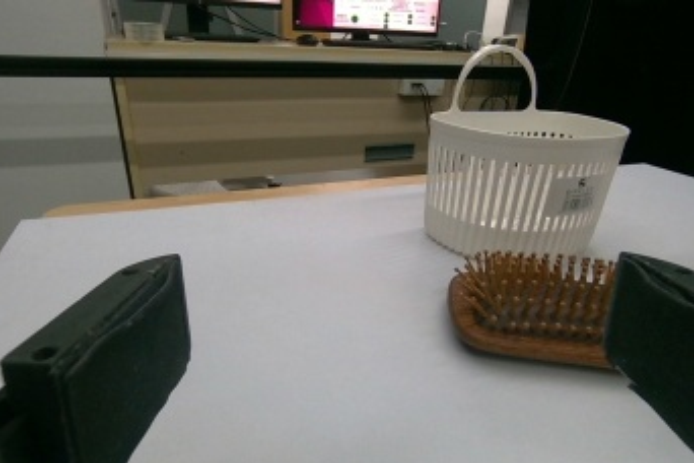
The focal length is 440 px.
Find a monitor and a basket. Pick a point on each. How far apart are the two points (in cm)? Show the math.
Monitor: pixel (358, 25), depth ~ 173.4 cm
Basket: pixel (522, 165), depth ~ 30.3 cm
Difference in the image plane ~ 81.4 cm
Depth difference = 173.4 - 30.3 = 143.1 cm
Straight-line distance = sqrt(difference in the image plane**2 + depth difference**2) = sqrt(81.4**2 + 143.1**2) = 164.6 cm
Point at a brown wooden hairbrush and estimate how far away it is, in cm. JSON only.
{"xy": [554, 323], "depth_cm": 23.7}
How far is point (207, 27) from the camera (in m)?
1.698
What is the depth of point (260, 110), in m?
1.426
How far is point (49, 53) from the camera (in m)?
1.143
